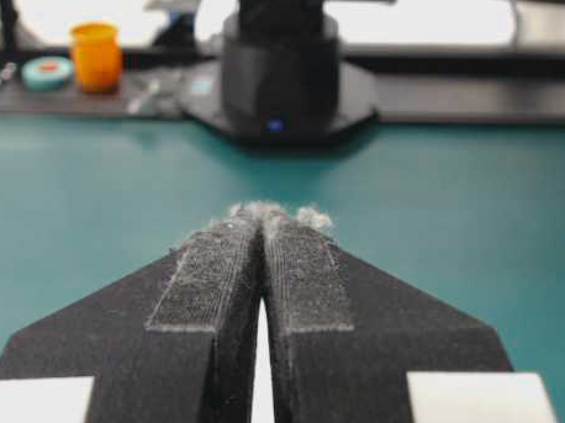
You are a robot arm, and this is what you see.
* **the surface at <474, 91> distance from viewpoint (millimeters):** 953
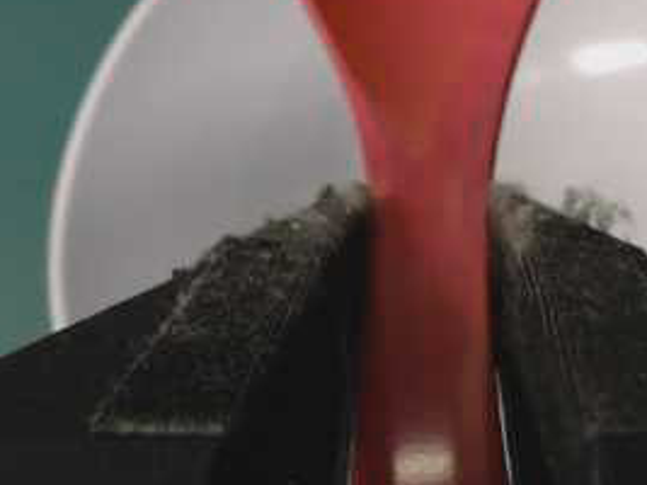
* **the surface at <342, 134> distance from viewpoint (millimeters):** 307
